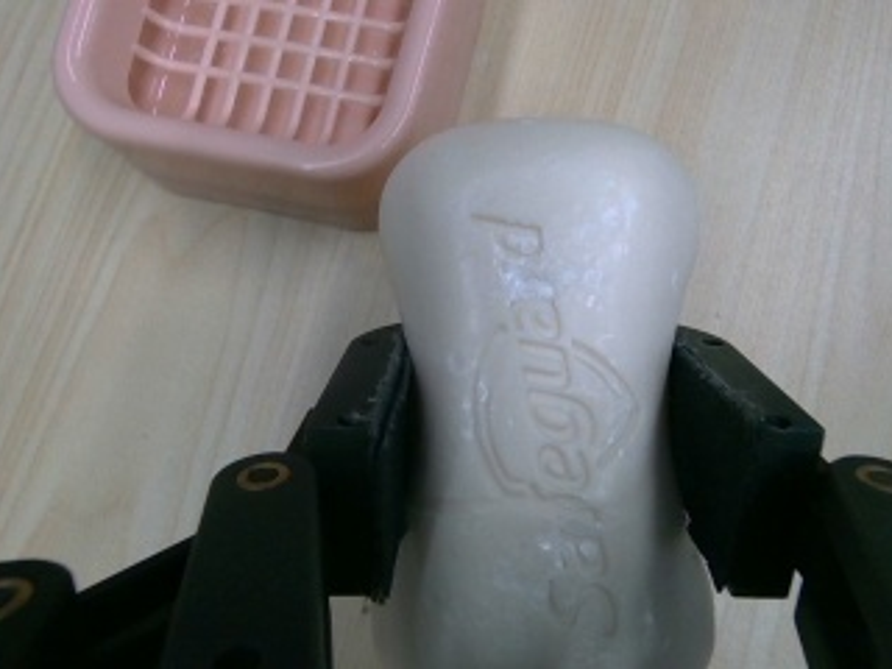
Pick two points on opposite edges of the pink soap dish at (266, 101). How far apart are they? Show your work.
Physical span ~ 8.6 cm
Edges: (71, 114), (455, 114)
Apparent span = 455 - 71 = 384 px
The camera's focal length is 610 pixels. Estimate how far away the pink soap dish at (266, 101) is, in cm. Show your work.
Distance = focal length * physical span / apparent span = 610 * 8.6 / 384 = 13.7 cm
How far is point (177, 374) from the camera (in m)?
0.156
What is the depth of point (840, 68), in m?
0.157
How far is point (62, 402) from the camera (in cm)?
15.6
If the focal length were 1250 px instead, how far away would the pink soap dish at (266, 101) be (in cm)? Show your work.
Distance = focal length * physical span / apparent span = 1250 * 8.6 / 384 = 28.0 cm
